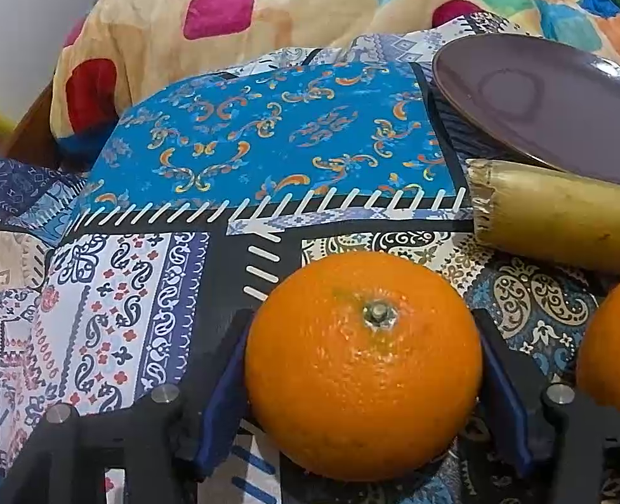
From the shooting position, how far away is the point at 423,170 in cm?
18.2

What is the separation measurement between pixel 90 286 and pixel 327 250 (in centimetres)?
10.5

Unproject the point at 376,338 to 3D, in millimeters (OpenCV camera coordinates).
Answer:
(14, 19, 82)

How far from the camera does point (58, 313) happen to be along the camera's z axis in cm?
14.7

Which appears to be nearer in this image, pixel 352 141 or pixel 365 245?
pixel 365 245

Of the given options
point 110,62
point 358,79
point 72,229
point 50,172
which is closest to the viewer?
point 72,229

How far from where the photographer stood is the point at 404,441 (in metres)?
0.076

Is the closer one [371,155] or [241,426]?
[241,426]

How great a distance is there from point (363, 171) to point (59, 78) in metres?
0.548

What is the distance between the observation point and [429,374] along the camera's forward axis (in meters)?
0.079

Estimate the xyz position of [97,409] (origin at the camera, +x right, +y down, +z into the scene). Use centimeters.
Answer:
(-7.8, 5.7, 11.8)

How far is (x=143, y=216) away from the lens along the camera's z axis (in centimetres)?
17.8

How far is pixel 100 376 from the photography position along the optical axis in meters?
0.126

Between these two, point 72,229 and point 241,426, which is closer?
point 241,426

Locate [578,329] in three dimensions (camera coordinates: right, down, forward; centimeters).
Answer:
(9.9, 3.2, 12.0)

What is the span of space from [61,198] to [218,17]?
29.3 centimetres

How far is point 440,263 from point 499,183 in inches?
1.50

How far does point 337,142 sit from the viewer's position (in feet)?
0.649

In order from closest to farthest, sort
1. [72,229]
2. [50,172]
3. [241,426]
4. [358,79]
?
[241,426]
[72,229]
[358,79]
[50,172]

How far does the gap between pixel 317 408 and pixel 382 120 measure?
0.173 metres

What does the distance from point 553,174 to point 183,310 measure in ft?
0.499

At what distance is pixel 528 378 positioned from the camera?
7.7 centimetres

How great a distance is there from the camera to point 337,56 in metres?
0.372
